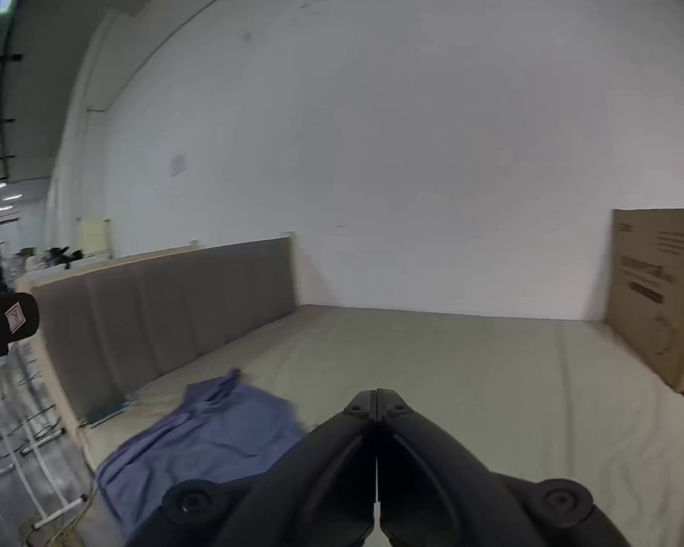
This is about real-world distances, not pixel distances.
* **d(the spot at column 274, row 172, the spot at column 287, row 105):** 1.3ft
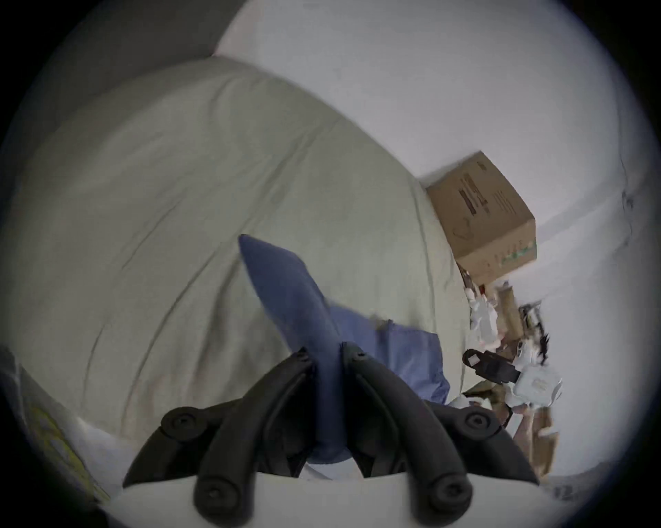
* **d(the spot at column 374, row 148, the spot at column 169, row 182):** 2.9ft
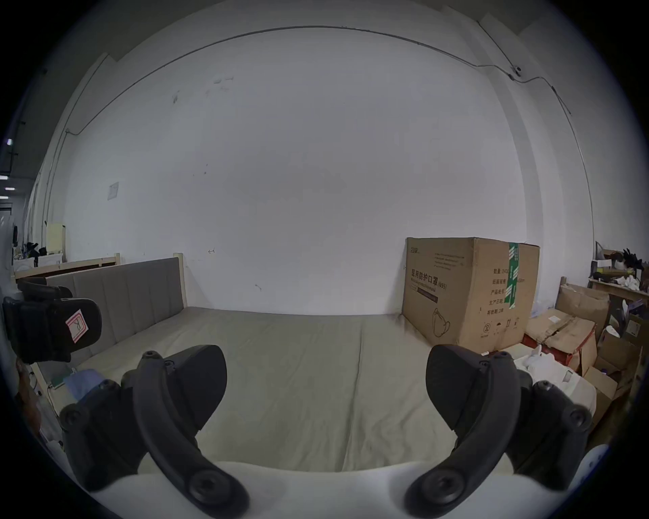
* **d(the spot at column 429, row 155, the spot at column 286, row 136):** 3.1ft
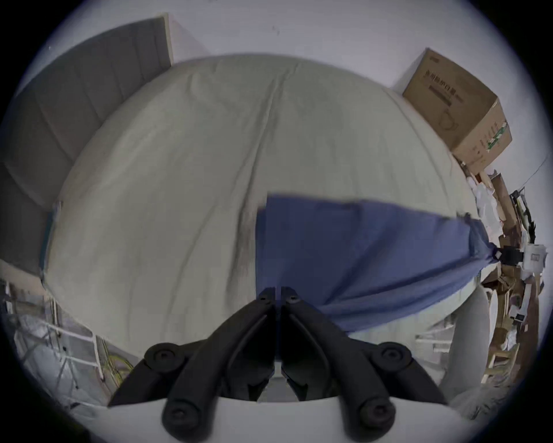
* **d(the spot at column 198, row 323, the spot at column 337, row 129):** 1.2ft
